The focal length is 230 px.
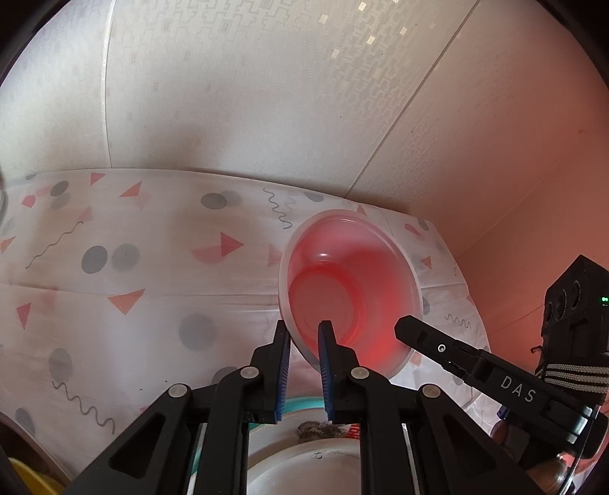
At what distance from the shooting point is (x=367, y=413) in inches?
2.36

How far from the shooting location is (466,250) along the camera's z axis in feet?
2.706

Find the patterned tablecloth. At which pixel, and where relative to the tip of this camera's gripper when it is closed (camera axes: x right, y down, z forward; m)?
(133, 274), offset (-0.149, -0.027, 0.037)

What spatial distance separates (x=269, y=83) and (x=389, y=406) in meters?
0.297

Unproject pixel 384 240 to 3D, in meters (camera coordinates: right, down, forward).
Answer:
(0.064, -0.020, 0.176)

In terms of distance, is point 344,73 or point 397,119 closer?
point 344,73

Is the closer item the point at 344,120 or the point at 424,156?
the point at 344,120

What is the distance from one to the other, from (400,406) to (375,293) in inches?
4.93

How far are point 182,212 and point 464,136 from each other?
47.8 cm

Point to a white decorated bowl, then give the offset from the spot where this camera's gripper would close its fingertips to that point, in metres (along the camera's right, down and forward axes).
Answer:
(305, 457), offset (0.002, 0.102, -0.005)

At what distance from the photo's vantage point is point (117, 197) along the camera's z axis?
0.646ft

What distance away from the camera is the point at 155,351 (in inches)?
5.71

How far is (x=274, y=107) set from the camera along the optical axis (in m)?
0.234

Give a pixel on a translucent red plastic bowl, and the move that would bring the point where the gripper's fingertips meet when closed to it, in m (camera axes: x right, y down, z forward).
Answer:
[350,282], offset (0.040, -0.021, 0.062)

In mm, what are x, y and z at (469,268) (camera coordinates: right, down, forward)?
(715, 10, 817)

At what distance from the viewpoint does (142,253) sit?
0.181 meters

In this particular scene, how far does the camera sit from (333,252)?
0.184 meters

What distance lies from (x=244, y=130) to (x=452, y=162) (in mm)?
394

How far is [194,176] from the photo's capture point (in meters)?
0.256

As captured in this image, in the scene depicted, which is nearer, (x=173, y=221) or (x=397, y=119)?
(x=173, y=221)
